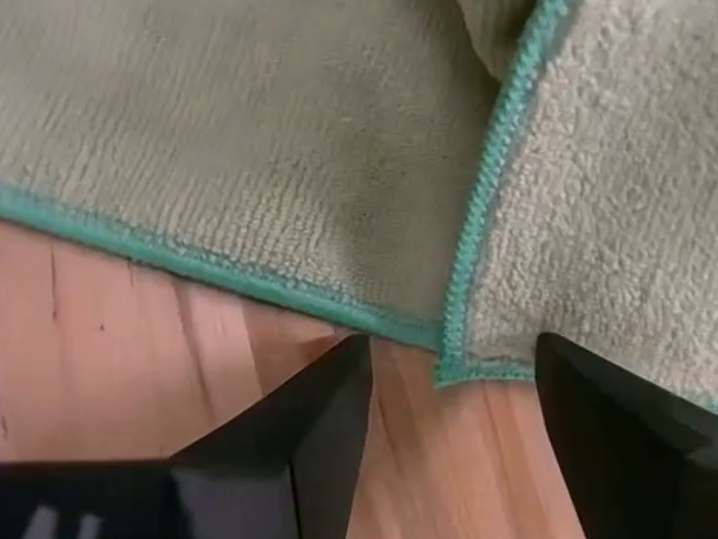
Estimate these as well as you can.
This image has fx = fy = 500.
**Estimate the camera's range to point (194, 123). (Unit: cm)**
Maybe 11.8 cm.

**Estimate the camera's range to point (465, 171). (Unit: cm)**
Maybe 12.5 cm.

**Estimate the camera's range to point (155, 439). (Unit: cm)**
Maybe 10.2 cm.

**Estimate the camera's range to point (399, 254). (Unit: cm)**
Maybe 11.8 cm.

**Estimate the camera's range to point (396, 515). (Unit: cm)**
Maybe 10.5 cm.

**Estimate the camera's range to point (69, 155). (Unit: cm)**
Maybe 11.2 cm.

